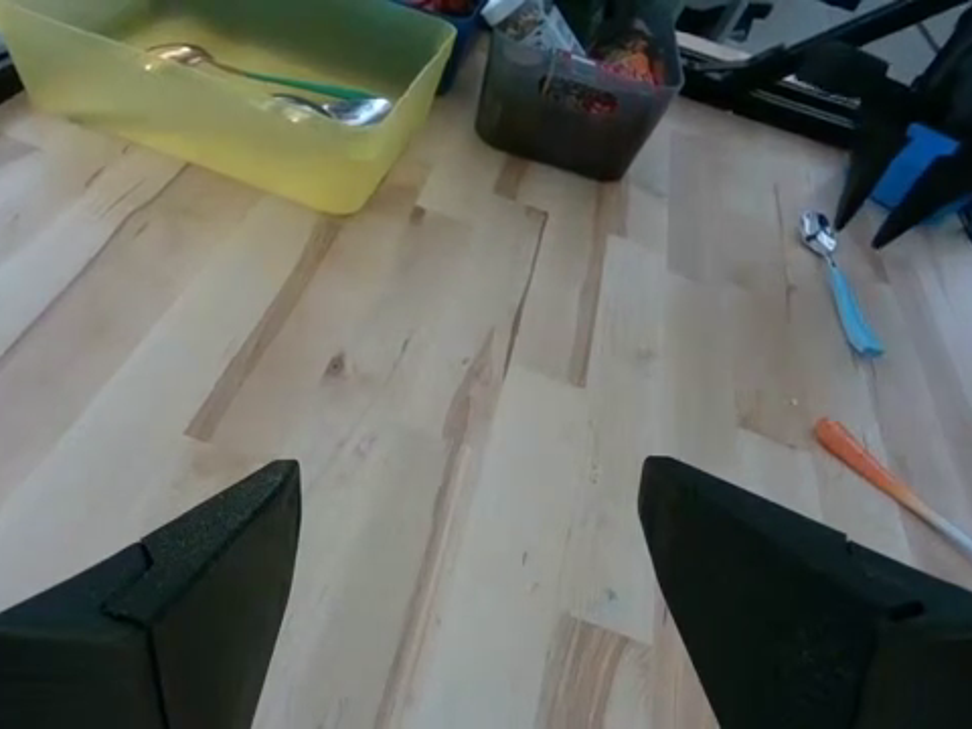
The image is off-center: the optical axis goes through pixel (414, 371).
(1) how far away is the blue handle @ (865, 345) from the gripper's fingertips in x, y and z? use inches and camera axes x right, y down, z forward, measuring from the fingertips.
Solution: (11.0, -1.4, 12.1)
